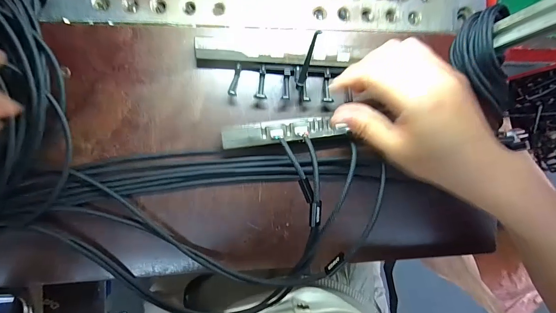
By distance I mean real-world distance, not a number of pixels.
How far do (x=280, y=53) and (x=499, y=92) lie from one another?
216mm

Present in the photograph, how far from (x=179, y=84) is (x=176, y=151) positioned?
0.06 meters

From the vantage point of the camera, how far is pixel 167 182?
0.27 m

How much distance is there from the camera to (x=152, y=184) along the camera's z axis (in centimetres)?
26.4

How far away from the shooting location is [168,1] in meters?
0.26

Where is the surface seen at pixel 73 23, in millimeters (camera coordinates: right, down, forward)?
(-177, -115, 247)

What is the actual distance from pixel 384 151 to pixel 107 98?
240mm

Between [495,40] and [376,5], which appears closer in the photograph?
[495,40]

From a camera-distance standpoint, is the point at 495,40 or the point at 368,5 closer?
the point at 495,40

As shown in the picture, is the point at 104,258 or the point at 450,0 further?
the point at 450,0

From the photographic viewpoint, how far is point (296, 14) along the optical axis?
0.902ft

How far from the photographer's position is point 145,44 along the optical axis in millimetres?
255

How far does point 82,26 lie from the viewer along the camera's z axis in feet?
0.82

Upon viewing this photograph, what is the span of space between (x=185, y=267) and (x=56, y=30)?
24.0 cm

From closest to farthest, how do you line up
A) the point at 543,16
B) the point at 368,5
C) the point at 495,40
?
the point at 543,16 < the point at 495,40 < the point at 368,5

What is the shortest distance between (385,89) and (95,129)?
246mm

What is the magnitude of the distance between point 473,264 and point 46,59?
0.61 m

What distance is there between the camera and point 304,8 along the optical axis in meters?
0.28

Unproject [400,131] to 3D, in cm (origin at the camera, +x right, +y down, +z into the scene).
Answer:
(8.5, -1.7, 19.8)

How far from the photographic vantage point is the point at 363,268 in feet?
1.31

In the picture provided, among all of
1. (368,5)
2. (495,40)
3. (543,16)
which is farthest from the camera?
(368,5)

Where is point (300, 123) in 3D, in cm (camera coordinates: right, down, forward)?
(2.0, -3.0, 25.8)

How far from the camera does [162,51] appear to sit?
10.10 inches
